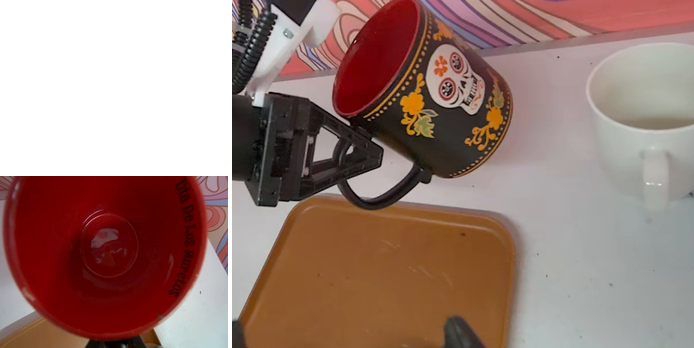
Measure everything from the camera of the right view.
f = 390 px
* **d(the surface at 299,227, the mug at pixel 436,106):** 274 mm
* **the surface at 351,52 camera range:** 329 mm
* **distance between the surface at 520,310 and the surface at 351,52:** 245 mm
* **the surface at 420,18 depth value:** 267 mm
